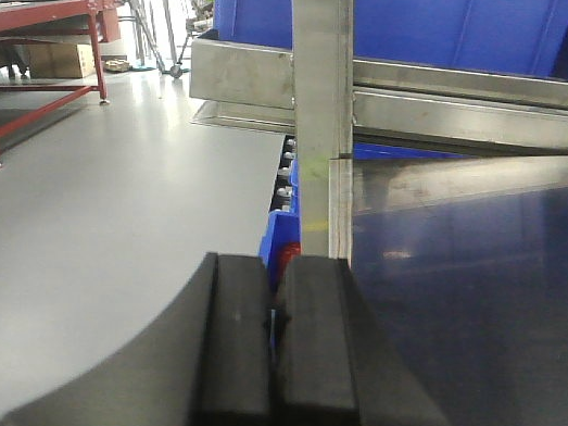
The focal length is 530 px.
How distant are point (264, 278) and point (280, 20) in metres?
0.592

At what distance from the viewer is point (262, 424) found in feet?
0.254

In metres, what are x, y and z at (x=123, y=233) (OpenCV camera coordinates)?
(-0.546, 0.068, 1.813)

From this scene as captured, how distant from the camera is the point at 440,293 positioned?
0.369 metres

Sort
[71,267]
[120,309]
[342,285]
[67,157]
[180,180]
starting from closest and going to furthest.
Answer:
[342,285], [120,309], [71,267], [180,180], [67,157]

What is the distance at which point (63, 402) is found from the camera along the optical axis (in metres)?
0.067

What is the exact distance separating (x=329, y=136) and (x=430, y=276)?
25.0cm

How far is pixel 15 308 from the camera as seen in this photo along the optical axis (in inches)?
57.82

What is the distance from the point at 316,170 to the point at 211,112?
6.17 inches

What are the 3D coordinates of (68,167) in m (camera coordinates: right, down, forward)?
(-0.955, -0.200, 2.343)

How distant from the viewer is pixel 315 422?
7.6 centimetres

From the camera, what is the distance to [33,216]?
1.943 metres

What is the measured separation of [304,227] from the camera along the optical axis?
0.637 metres

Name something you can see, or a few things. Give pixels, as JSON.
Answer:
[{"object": "red-framed workbench", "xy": [0, 36]}]

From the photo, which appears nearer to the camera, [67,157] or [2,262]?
[2,262]

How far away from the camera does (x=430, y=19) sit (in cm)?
66.4

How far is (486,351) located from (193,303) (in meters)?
0.263

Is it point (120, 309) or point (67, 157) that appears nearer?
point (120, 309)
